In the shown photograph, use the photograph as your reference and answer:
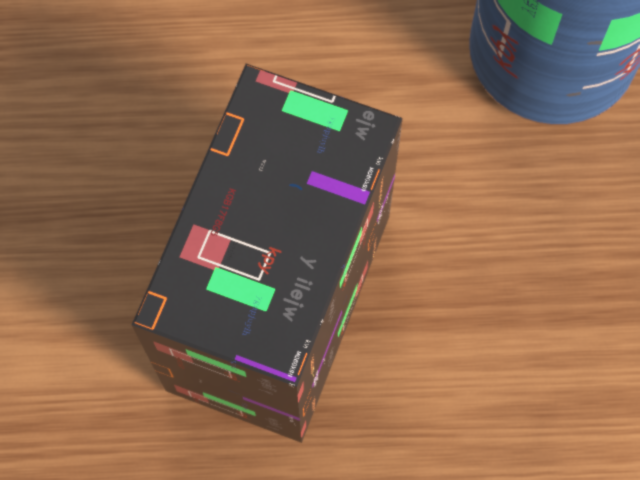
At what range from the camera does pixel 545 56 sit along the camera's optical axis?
39.0 centimetres

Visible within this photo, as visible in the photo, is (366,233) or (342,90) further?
(342,90)

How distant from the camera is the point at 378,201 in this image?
0.370 meters

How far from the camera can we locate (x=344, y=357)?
0.413 metres

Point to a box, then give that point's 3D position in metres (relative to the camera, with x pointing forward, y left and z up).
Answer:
[271, 251], at (0.342, 0.012, -0.003)

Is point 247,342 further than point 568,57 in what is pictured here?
No

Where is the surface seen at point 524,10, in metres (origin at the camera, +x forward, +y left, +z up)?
(0.376, -0.055, 0.062)

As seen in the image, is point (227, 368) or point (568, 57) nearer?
point (227, 368)

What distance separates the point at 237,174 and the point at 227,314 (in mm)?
36

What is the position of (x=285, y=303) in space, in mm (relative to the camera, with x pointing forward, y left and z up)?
(337, 8, -15)

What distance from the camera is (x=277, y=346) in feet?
1.096

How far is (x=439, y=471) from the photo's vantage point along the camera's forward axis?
1.322ft

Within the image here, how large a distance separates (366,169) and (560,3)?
0.068 metres

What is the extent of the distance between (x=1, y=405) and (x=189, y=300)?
10.0cm

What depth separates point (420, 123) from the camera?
17.19 inches

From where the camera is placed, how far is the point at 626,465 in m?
0.403

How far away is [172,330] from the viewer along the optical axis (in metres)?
0.335

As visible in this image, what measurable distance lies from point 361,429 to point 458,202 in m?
0.076
